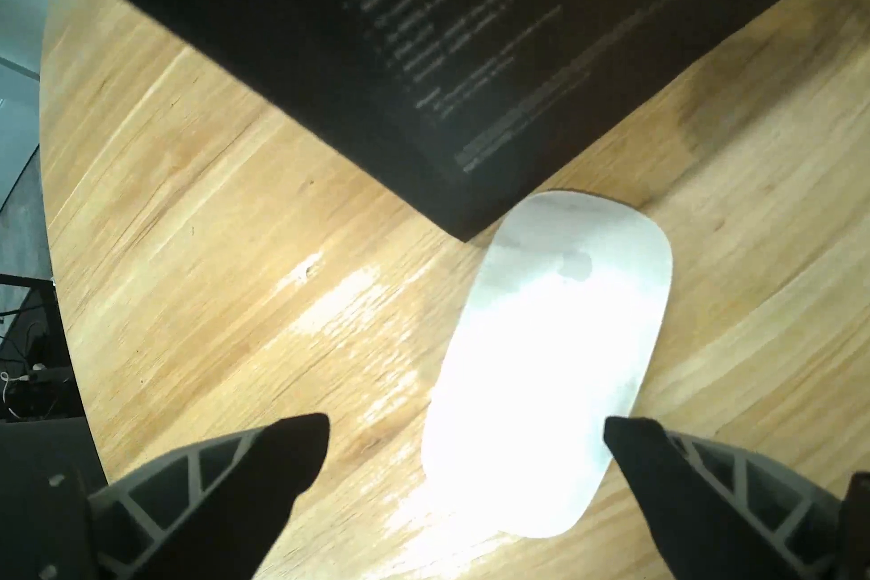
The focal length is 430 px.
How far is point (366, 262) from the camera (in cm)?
16.6
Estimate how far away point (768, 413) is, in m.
0.125
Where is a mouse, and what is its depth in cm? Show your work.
Location: (547, 367)
Opposite edges: (486, 516), (609, 199)
Span in pixels = √((609 − 486)² + (516 − 199)²) = 340 px
Real span ≈ 11.0 cm
Distance = focal length × real span ÷ span in pixels = 430 × 11.0 ÷ 340 = 13.9 cm
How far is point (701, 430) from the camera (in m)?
0.130
